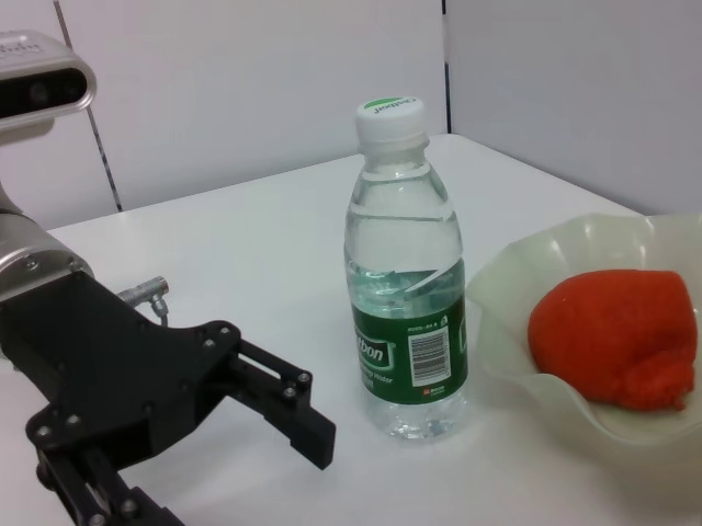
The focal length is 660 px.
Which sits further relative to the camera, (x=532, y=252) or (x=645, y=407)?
(x=532, y=252)

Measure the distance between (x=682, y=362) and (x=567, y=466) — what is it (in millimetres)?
86

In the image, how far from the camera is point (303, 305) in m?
0.506

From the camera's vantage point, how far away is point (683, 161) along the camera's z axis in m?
0.526

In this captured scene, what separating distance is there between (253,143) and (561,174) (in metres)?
0.342

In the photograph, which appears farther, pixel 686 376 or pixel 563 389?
pixel 686 376

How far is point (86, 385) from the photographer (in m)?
0.249

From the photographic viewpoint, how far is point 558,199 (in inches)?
24.40

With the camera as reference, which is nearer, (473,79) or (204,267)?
(204,267)

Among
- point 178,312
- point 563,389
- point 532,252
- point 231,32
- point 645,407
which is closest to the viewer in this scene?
point 563,389

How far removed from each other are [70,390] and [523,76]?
0.562m

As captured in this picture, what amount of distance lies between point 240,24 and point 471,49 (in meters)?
0.254

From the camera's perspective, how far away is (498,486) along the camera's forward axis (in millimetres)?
329

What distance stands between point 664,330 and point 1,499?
1.192ft

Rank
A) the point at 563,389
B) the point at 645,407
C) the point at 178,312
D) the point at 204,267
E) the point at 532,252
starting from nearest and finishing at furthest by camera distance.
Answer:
the point at 563,389
the point at 645,407
the point at 532,252
the point at 178,312
the point at 204,267

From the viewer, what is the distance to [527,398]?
0.384m

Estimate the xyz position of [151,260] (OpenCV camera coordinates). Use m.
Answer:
(-0.188, -0.004, 0.608)

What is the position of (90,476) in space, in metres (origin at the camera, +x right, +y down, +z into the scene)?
(-0.091, 0.072, 0.228)

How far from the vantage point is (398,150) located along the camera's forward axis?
29.6 centimetres

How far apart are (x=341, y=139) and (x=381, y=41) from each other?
4.76 inches

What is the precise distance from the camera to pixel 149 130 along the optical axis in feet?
2.368

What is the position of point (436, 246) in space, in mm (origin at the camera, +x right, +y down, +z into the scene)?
(37, -9, 313)

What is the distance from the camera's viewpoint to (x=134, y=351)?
265mm
